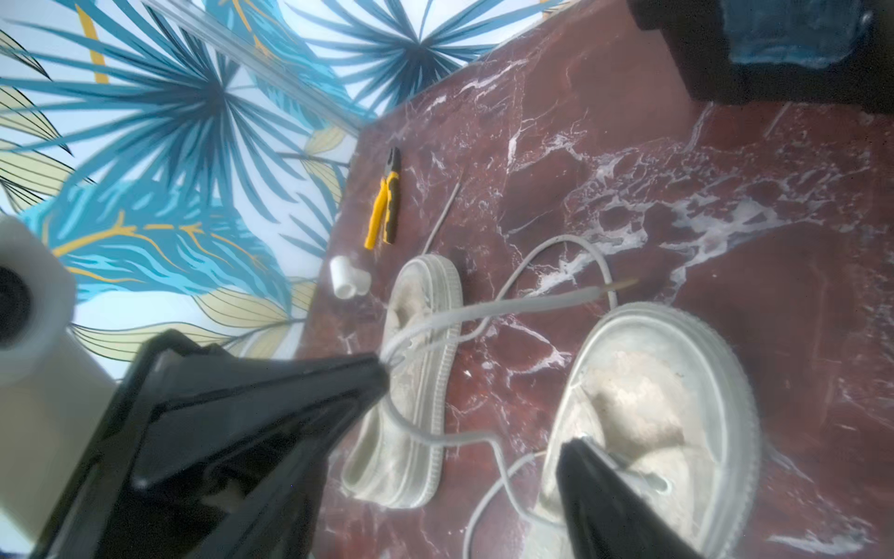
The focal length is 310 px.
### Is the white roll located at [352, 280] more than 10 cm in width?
no

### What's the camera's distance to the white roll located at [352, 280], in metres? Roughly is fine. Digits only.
0.49

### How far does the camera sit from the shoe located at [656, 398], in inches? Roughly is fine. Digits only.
7

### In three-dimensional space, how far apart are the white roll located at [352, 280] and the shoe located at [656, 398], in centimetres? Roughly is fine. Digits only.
41

